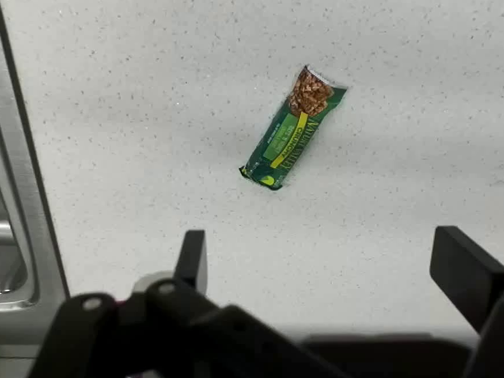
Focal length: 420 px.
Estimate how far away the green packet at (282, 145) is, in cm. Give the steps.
Physical size ~ 12.4 cm
Opposite edges: (259, 183), (324, 79)
Size in pixels = sqrt((324 - 259)**2 + (183 - 79)**2) = 123 px
Distance from the camera = focal length * physical size / size in pixels = 420 * 12.4 / 123 = 42.3 cm
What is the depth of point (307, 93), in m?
0.406
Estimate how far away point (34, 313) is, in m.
0.583
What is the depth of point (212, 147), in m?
0.450
